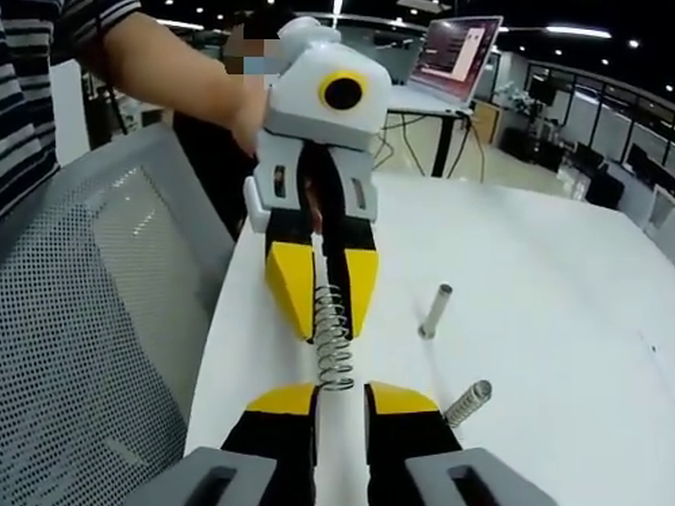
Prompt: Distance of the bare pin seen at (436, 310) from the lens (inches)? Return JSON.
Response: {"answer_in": 8.9}

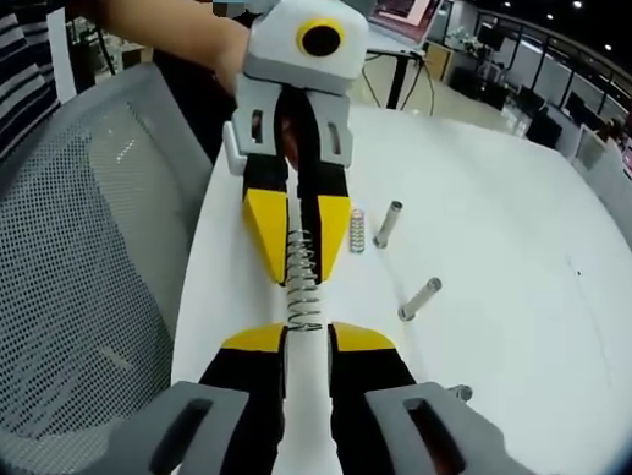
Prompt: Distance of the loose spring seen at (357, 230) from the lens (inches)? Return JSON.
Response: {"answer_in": 10.9}

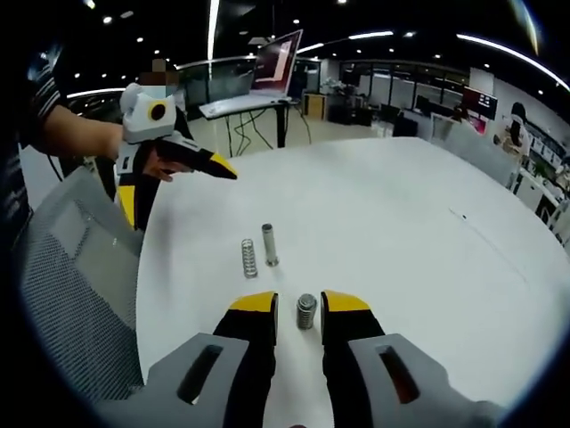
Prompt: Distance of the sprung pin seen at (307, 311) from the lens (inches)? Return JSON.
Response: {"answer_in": 5.2}

